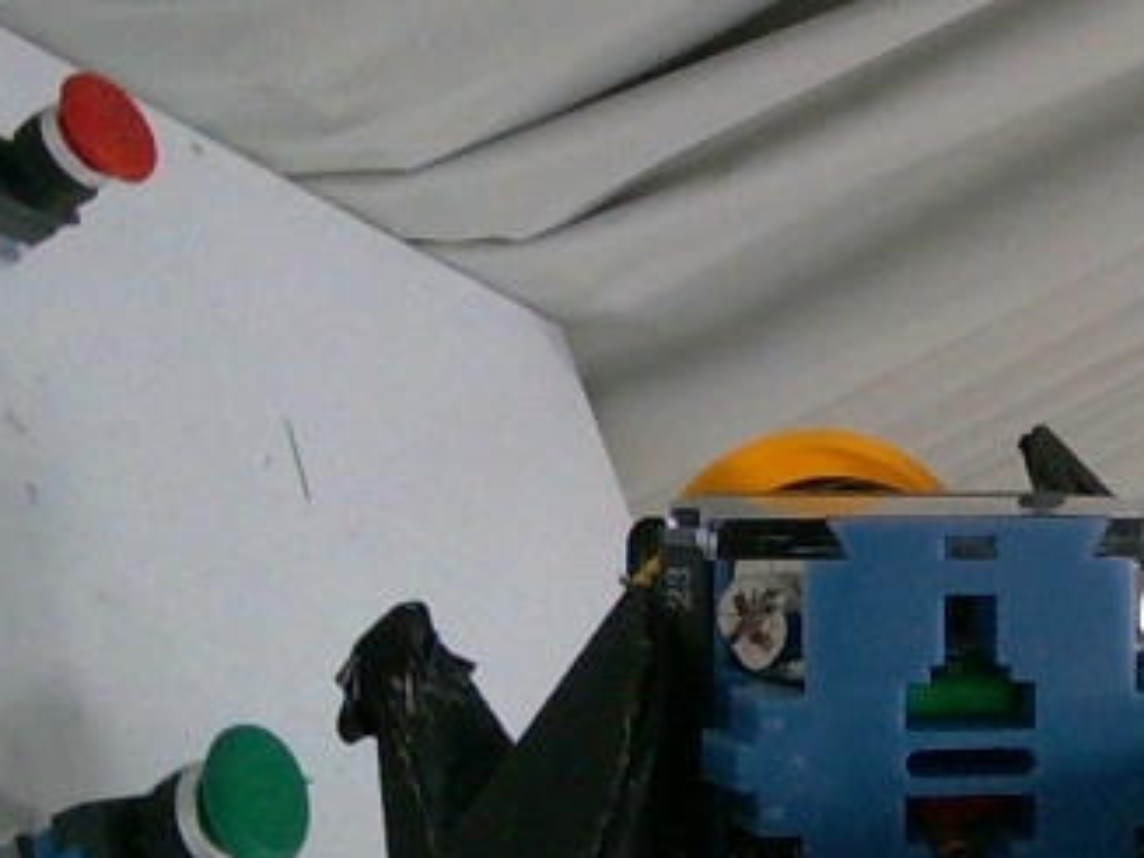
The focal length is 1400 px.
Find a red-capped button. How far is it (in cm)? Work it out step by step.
Pixel: (113, 138)
Opposite edges: (64, 87), (148, 171)
Span in the image = √((148 − 64)² + (171 − 87)²) = 119 px
Actual span ≈ 3.5 cm
Depth = focal length × actual span ÷ span in the image = 1400 × 3.5 ÷ 119 = 41.2 cm
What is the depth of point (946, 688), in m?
0.084
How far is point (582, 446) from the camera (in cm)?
91.0
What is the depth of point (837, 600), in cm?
8.2
